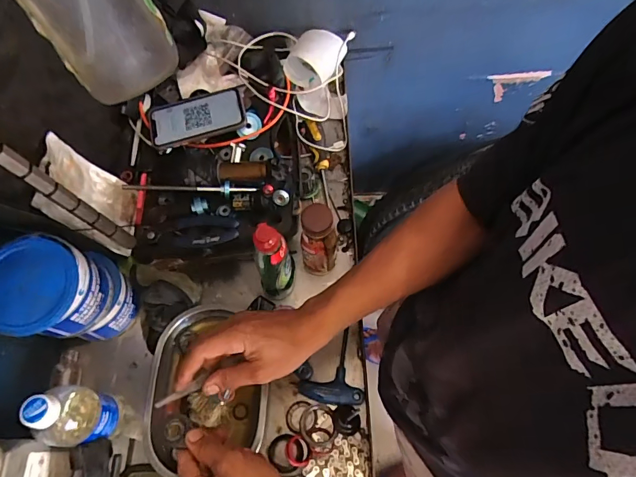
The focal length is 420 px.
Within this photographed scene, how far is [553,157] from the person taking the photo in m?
0.283

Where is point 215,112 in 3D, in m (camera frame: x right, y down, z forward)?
(-0.161, -0.198, 0.651)

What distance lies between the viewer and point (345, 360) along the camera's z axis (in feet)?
1.901

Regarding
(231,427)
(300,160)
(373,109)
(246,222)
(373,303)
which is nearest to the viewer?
(373,303)

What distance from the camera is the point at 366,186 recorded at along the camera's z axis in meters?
1.273

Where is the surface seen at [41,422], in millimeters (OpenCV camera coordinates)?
(-273, 182, 410)

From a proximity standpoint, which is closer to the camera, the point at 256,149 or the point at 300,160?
the point at 256,149

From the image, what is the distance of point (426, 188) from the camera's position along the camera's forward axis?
105.3 cm

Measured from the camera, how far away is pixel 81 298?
1.520ft

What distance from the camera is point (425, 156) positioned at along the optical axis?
45.37 inches

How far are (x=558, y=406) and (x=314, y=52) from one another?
25.04 inches

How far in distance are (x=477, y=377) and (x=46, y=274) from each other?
17.28 inches

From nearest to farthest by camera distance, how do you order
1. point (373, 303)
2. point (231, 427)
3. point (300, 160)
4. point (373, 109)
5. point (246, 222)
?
point (373, 303)
point (231, 427)
point (246, 222)
point (300, 160)
point (373, 109)

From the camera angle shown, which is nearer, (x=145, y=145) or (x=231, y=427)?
(x=231, y=427)

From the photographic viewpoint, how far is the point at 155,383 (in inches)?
22.32

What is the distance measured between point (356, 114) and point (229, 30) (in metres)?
0.363

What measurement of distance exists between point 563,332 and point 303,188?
475 mm

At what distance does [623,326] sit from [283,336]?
0.966ft

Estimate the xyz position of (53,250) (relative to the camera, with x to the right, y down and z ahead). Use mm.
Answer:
(-284, 13, 448)

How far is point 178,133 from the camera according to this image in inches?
25.16

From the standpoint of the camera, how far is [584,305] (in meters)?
0.239

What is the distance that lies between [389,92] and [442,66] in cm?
11.8

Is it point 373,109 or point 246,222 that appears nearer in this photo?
point 246,222
